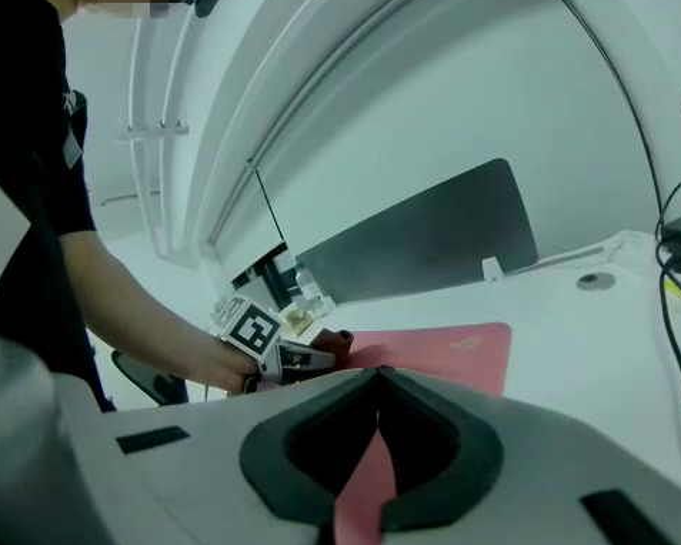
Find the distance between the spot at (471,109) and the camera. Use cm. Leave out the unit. 48
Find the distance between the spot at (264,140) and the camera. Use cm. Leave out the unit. 123
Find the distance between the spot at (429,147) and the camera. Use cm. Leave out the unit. 63
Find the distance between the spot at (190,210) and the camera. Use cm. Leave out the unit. 208
